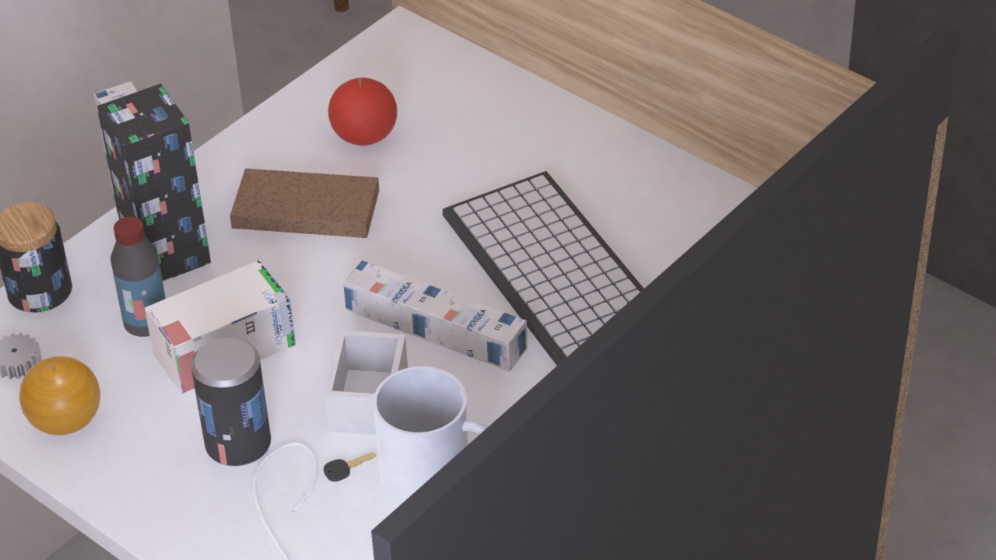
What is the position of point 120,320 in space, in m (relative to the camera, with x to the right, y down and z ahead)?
(-0.398, 0.042, 2.367)

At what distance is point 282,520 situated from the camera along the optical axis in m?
2.163

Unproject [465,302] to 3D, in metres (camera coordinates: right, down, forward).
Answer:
(-0.033, 0.023, 2.313)

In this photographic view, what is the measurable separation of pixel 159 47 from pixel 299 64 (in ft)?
3.735

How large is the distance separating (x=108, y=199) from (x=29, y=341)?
72.8cm

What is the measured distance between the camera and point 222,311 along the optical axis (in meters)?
2.274

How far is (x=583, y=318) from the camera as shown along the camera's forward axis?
91.63 inches

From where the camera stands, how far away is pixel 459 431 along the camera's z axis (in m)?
2.121

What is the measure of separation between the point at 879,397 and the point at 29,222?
0.940 m

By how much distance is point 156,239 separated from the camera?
7.760ft

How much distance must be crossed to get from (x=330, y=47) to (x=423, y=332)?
1.888m

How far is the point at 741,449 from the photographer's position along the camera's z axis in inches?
87.89

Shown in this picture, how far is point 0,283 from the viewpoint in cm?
293.4

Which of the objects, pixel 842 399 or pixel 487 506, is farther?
pixel 842 399

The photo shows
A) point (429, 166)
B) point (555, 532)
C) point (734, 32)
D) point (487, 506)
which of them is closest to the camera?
point (487, 506)

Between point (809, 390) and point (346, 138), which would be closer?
point (809, 390)

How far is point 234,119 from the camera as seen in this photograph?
3.167m
